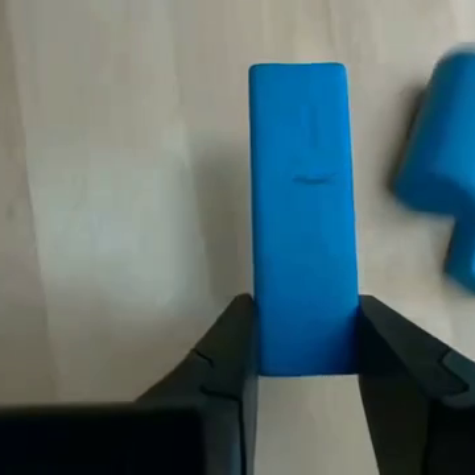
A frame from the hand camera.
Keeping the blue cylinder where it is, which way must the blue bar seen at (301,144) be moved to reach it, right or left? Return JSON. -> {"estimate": "right"}
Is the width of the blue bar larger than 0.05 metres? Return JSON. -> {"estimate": false}
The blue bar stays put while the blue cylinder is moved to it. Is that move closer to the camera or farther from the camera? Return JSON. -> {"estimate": "closer"}
